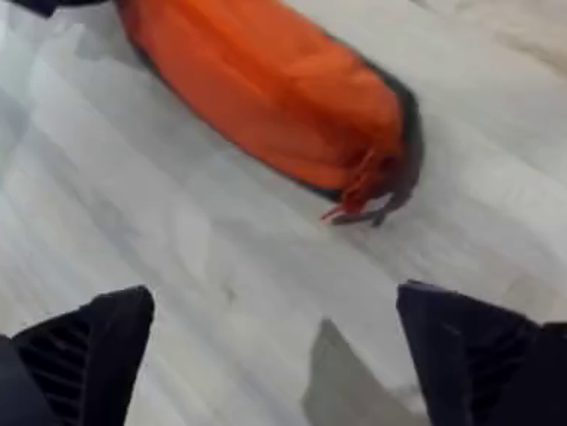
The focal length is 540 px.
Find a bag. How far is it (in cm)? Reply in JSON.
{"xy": [273, 82], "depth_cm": 25.7}
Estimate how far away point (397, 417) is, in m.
0.297
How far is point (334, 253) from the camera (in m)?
0.325
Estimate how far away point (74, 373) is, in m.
0.143
